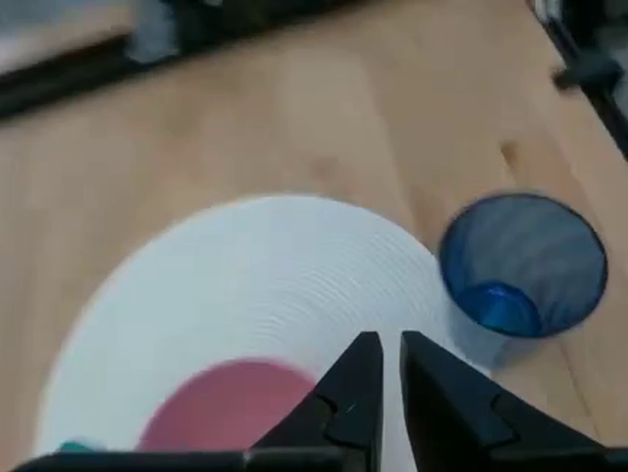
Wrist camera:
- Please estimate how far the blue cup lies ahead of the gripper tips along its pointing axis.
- About 21.1 cm
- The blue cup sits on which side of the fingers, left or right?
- Right
